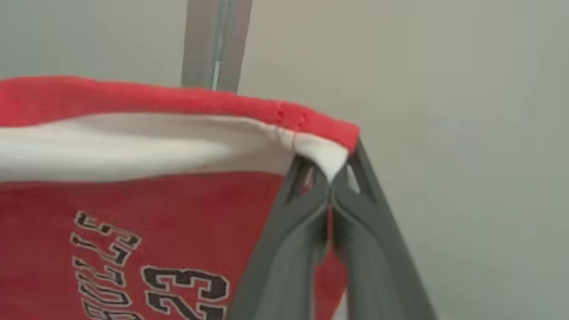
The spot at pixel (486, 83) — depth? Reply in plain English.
Estimated at 45.3 cm.
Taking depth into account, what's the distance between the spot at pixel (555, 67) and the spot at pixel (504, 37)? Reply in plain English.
About 6.4 cm apart.
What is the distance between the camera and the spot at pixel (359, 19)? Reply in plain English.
Somewhere near 45.6 cm.
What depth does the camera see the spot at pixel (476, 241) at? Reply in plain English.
The depth is 56.0 cm.
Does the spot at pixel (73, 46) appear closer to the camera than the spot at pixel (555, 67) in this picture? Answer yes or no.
no
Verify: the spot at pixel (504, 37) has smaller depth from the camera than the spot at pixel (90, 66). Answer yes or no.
yes
